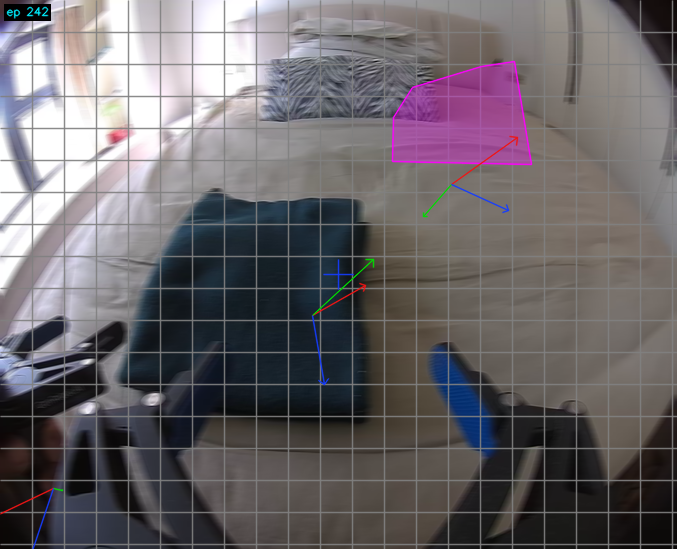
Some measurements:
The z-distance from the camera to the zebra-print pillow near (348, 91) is 29.6 inches.
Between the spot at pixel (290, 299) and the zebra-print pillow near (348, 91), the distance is 32.9 inches.
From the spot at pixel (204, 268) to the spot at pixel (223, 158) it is 16.6 inches.
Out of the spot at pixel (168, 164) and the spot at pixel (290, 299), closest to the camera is the spot at pixel (290, 299).
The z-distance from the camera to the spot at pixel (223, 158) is 22.3 inches.
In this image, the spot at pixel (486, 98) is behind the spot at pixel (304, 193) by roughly 29.8 inches.
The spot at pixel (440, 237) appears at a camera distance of 12.7 inches.
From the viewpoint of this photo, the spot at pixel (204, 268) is 10.9 inches away.
